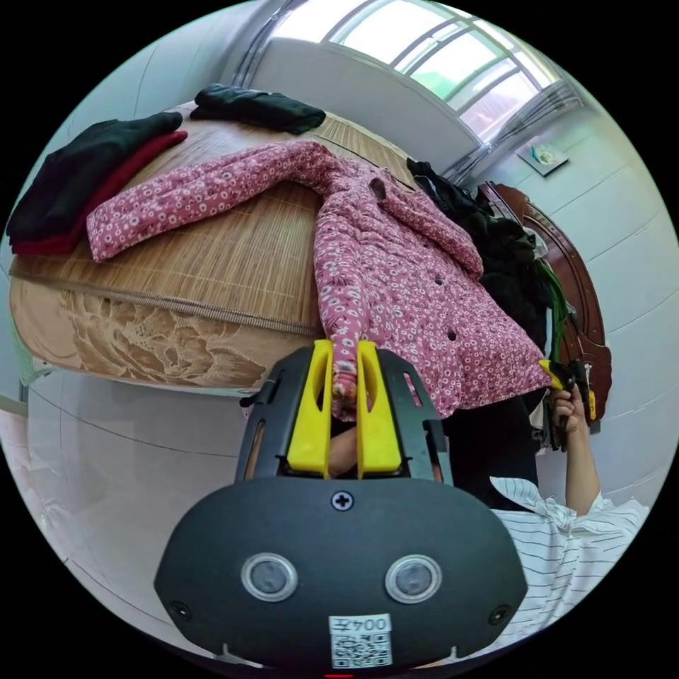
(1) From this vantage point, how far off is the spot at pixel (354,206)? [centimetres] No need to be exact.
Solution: From the viewpoint of this photo, the spot at pixel (354,206) is 30 centimeters away.
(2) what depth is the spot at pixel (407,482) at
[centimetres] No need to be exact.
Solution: In this image, the depth of the spot at pixel (407,482) is roughly 5 centimeters.
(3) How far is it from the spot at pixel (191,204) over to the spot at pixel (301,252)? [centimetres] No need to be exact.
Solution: The estimated distance from the spot at pixel (301,252) to the spot at pixel (191,204) is 18 centimeters.
